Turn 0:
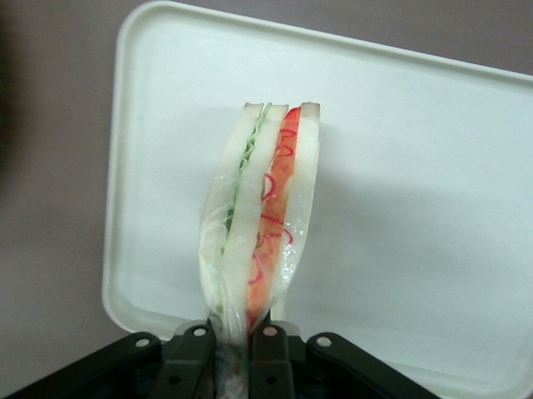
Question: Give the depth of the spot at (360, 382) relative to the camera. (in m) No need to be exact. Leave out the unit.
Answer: 0.09

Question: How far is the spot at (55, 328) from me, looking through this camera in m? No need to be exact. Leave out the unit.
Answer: 0.31

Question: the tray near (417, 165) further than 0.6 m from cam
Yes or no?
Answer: no

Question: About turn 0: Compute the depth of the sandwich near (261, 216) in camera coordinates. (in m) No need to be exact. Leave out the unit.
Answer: 0.14

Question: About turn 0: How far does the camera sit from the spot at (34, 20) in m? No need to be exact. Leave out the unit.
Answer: 0.23

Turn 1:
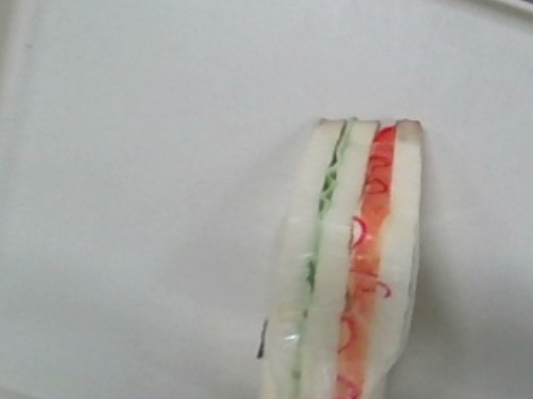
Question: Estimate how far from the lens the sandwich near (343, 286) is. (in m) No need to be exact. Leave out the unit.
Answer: 0.23

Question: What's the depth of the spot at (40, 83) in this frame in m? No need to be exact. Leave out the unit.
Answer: 0.33

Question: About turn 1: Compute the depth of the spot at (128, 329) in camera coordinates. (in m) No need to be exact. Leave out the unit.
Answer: 0.33

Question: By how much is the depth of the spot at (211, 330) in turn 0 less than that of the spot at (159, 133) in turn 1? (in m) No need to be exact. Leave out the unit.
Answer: 0.20

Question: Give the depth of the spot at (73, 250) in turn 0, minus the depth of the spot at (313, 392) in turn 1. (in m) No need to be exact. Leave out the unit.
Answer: 0.07

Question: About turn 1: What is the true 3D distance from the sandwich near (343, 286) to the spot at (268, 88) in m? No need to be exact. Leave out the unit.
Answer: 0.11

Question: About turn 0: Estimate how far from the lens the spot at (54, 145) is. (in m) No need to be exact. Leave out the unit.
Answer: 0.26

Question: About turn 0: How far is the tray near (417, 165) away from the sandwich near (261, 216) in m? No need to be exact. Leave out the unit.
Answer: 0.15

